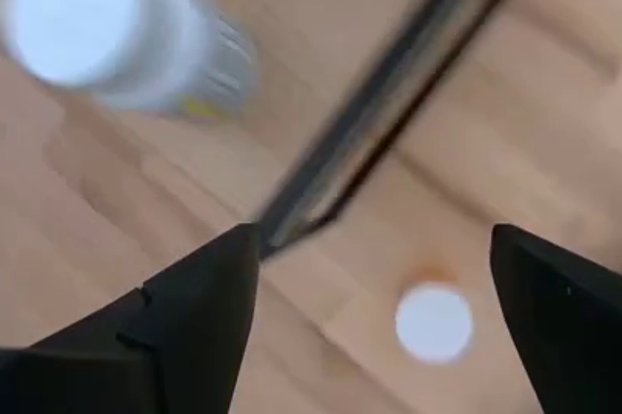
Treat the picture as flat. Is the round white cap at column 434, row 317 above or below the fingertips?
below
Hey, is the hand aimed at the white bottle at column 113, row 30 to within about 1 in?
no
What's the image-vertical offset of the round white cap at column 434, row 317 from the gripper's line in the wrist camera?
5.3 in down
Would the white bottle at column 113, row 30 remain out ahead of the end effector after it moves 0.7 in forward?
yes
